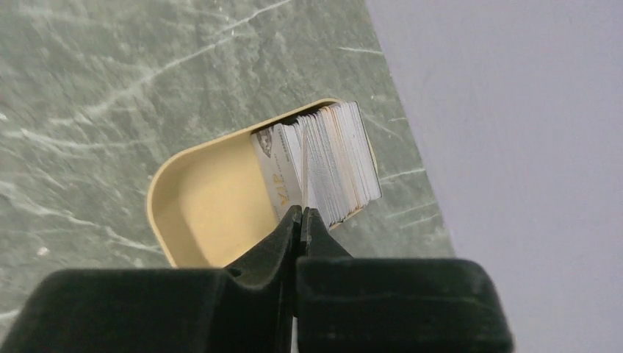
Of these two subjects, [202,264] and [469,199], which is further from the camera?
[469,199]

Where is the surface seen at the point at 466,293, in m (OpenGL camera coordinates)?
(0.015, -0.012, -0.032)

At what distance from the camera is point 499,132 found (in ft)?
1.042

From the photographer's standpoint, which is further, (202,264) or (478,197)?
(478,197)

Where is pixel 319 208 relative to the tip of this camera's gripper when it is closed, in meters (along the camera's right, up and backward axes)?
(0.008, -0.006, -0.091)

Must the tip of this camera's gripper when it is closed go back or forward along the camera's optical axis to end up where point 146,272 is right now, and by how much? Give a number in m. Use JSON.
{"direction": "back", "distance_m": 0.116}

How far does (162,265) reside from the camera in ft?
0.759

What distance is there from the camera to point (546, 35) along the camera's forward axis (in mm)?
249

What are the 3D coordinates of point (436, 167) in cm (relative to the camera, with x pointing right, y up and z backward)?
(14.7, 0.9, -39.5)

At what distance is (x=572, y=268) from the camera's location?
31.6 cm

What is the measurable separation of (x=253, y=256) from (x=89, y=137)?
0.623 ft

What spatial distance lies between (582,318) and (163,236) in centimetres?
41.7

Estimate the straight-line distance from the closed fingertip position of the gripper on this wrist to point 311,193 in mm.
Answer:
86

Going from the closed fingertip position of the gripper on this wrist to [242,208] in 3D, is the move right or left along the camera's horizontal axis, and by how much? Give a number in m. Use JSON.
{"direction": "left", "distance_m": 0.056}

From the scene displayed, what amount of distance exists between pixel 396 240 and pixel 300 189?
0.604ft

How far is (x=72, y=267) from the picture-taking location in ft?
0.667

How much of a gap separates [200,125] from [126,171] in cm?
6.3

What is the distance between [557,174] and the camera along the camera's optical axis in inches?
11.39

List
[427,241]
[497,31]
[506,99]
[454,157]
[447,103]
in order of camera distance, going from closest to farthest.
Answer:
[497,31]
[506,99]
[447,103]
[454,157]
[427,241]

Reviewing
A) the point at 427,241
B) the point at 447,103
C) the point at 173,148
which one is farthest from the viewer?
the point at 427,241

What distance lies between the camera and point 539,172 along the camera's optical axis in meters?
0.302

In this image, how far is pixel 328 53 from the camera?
329 mm

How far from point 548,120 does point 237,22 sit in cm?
28.4

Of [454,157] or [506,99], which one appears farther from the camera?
[454,157]

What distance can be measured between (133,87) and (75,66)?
0.115ft

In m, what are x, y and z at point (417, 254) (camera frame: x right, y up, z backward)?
(0.122, -0.097, -0.386)

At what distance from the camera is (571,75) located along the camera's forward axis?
249 mm
